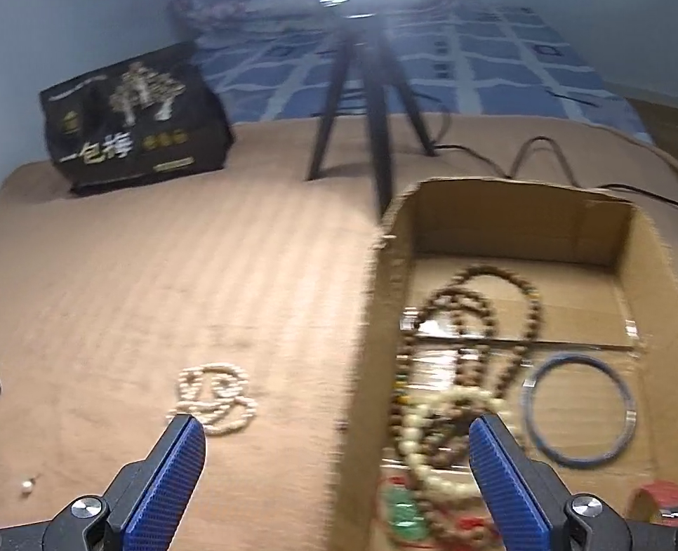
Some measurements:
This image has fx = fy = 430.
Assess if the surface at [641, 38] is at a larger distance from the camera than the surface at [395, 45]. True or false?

true

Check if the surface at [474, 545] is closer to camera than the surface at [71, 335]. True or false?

true

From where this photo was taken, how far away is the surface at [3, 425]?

25.3 centimetres

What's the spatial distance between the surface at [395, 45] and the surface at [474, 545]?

88.0 centimetres

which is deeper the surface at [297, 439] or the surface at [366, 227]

the surface at [366, 227]

